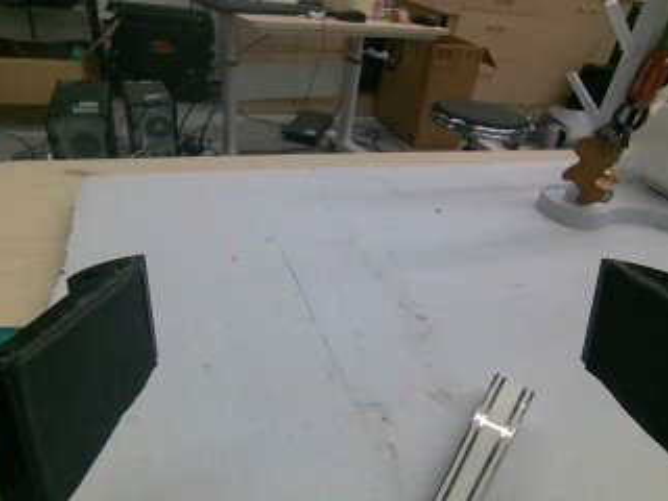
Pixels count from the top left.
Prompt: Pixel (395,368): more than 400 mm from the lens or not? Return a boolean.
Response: False

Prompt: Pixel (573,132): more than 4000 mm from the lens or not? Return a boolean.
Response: False

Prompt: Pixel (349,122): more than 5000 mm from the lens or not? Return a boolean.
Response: False

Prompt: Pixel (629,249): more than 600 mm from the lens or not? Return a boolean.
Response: False

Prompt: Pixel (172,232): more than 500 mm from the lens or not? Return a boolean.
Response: False

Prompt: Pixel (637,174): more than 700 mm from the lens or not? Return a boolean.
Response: False

